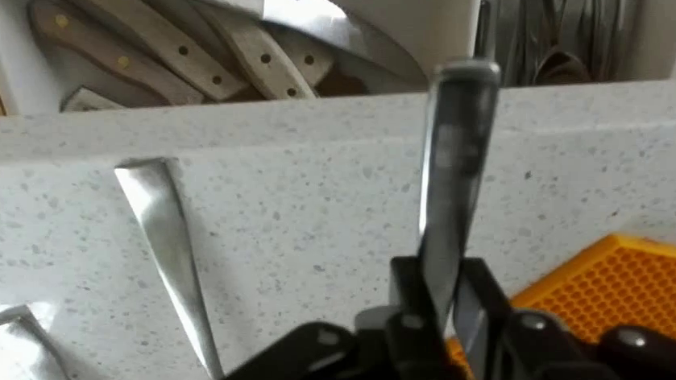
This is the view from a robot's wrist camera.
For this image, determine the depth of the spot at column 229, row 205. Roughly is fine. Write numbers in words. nine inches
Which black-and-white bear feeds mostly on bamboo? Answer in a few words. The giant panda
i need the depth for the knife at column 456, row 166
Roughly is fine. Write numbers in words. six inches
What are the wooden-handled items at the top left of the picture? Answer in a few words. Knives in a drawer
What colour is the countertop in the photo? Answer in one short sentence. The countertop is white with grey speckles.
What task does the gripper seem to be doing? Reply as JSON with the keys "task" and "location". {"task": "handling cutlery, perhaps putting it away", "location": "at a countertop above an open drawer"}
